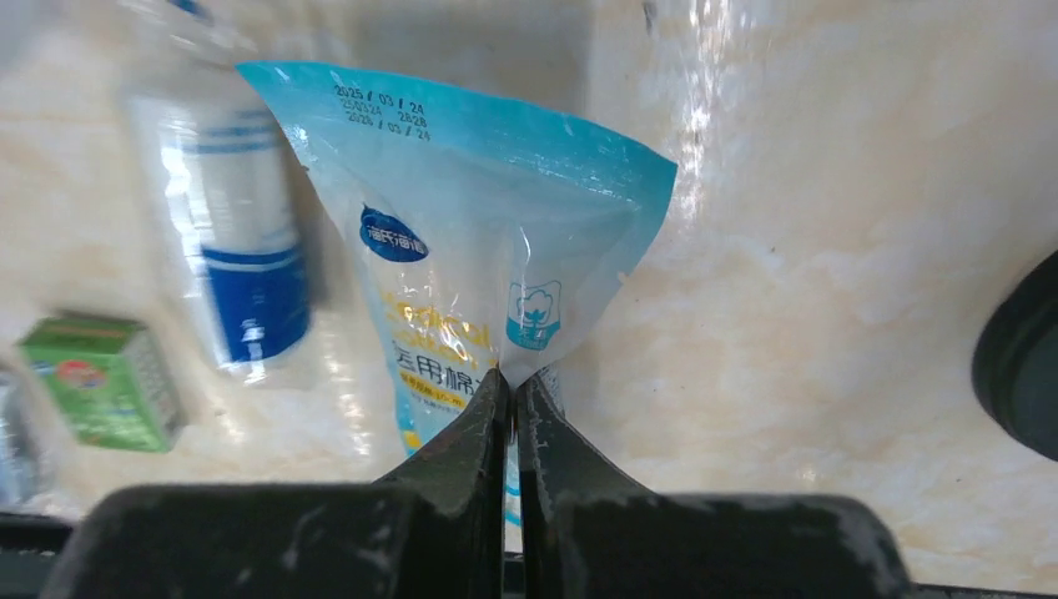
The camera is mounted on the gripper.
Edge to edge, how wide is the green box? -> 44 millimeters
Find the depth of the green box. -> 188 millimeters
what depth is the white bottle at -> 123 millimeters
The light blue printed pouch located at (x=497, y=202) to the white bottle located at (x=207, y=136), how far? -> 69 millimeters
